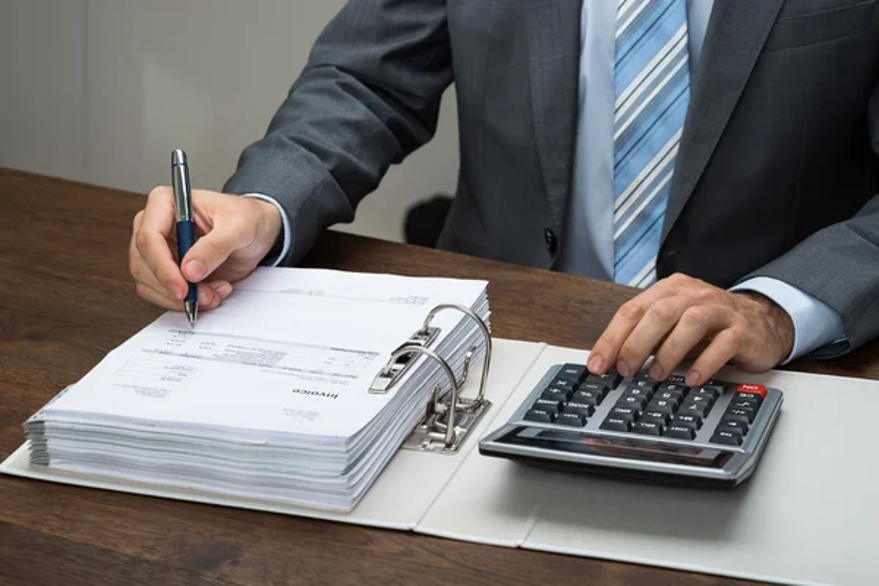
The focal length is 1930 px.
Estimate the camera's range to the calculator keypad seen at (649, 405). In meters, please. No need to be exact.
1.18 m.
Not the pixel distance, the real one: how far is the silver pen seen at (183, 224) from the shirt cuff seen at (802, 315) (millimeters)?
436 mm.
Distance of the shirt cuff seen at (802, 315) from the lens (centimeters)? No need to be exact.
133 cm.
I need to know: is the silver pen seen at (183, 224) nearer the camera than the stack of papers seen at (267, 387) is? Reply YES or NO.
NO.
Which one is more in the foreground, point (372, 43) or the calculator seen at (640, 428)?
The calculator seen at (640, 428).
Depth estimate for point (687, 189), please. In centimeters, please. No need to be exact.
161 cm.
